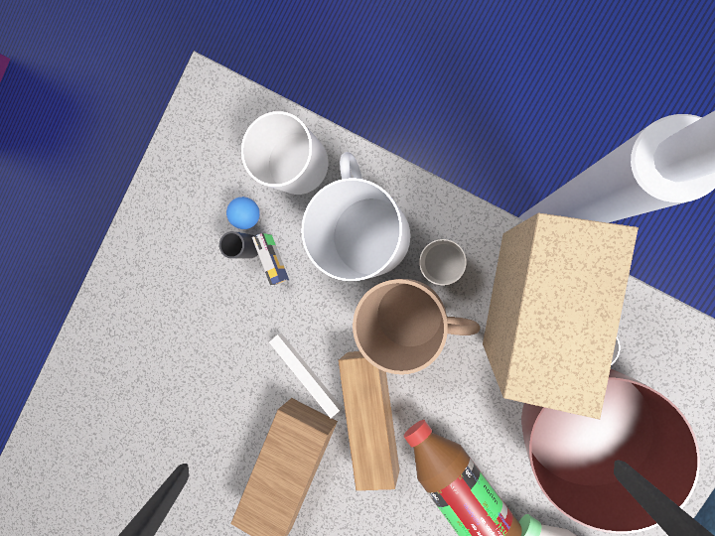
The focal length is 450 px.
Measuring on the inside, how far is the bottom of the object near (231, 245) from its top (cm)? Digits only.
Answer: 5
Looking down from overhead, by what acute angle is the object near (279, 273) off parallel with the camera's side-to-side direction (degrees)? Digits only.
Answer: 68
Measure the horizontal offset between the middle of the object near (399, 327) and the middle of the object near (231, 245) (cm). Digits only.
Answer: 22
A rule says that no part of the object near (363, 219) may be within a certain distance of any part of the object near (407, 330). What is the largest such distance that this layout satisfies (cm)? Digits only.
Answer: 1
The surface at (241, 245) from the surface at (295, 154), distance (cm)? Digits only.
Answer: 13
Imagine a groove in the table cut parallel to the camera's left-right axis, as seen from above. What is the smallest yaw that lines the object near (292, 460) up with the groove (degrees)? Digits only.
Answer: 67
